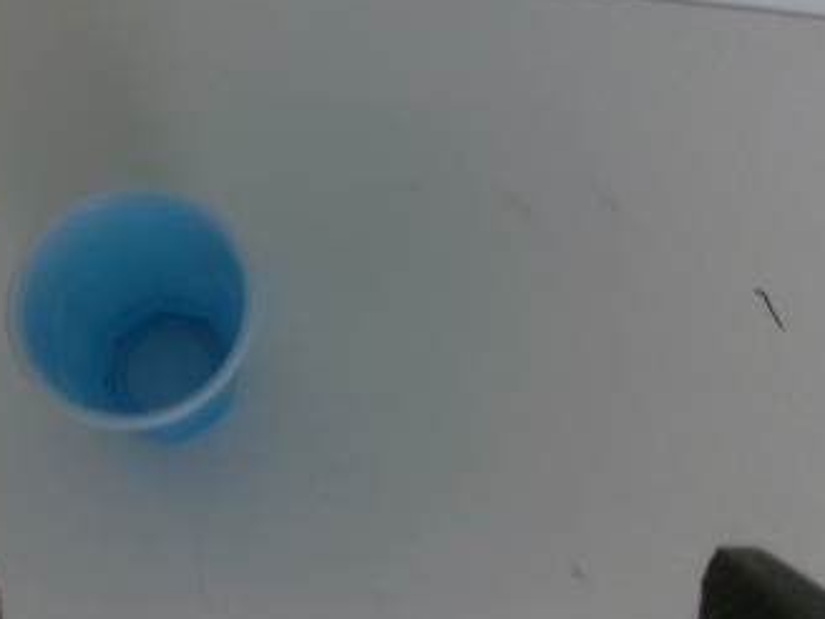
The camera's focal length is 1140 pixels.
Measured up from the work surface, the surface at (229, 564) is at 0.0 inches.
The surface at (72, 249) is 2.6 inches above the work surface.
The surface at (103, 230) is 2.6 inches above the work surface.
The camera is 15.6 inches above the work surface.
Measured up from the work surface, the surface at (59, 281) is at 2.4 inches.
